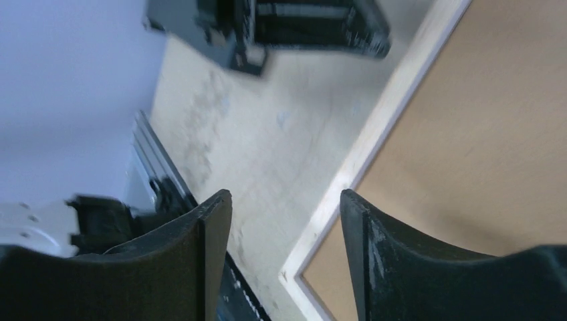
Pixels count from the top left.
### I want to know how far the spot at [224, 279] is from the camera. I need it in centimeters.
Approximately 35.6 cm.

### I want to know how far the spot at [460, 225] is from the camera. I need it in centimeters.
Approximately 16.6 cm.

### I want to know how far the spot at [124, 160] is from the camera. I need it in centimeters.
Approximately 62.6 cm.

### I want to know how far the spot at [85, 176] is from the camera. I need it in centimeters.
Approximately 59.6 cm.

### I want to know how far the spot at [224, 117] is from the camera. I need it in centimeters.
Approximately 36.5 cm.

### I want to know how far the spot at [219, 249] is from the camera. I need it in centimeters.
Approximately 11.9 cm.

